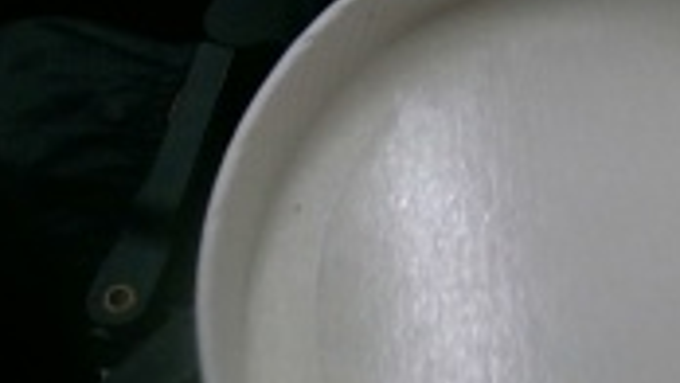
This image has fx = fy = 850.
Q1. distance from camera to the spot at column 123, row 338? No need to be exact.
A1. 15 cm

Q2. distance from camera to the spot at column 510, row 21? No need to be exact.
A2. 8 cm

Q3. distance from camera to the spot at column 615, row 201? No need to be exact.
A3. 8 cm

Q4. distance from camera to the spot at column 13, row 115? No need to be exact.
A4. 31 cm

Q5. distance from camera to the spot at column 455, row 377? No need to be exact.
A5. 7 cm

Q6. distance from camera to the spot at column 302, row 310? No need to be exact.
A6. 8 cm

